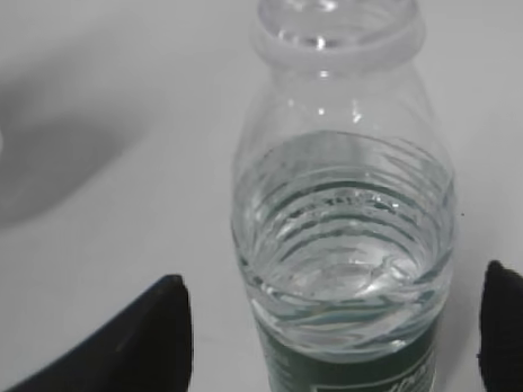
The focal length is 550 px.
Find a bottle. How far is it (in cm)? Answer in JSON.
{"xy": [356, 105], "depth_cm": 35.3}
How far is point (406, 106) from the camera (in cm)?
35.0
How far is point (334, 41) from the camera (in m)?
0.405
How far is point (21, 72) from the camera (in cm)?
39.5
